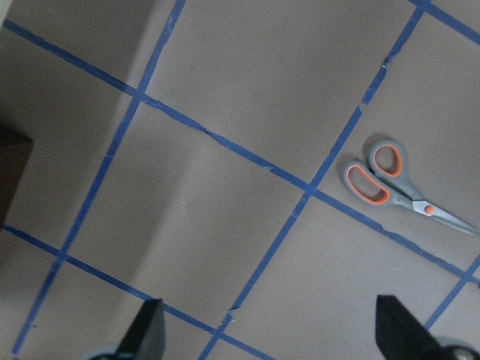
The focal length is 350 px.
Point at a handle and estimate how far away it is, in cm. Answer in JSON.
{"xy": [387, 196], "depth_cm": 39.4}
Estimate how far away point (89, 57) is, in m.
0.372
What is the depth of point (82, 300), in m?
0.431
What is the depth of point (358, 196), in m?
0.395
